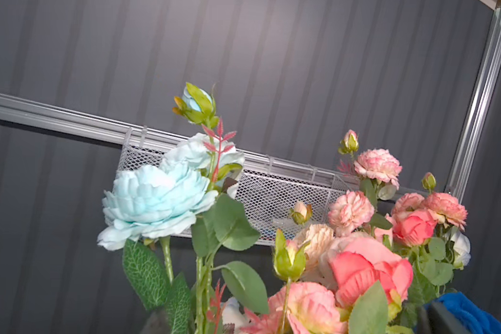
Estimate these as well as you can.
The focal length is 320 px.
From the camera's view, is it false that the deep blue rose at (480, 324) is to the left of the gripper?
Yes
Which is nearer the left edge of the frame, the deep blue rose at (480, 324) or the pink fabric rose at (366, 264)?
The pink fabric rose
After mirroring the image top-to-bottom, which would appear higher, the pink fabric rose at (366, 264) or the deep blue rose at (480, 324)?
The deep blue rose
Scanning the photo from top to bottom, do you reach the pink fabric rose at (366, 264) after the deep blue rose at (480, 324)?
No
